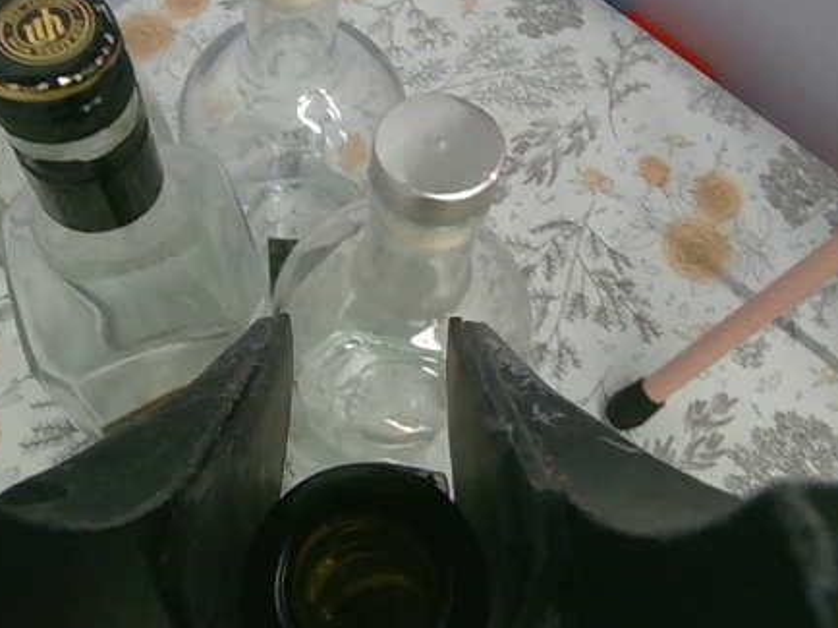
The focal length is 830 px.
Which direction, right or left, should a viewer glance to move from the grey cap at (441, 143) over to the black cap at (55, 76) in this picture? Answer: left
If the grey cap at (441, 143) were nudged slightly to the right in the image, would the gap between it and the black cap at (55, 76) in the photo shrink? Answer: no
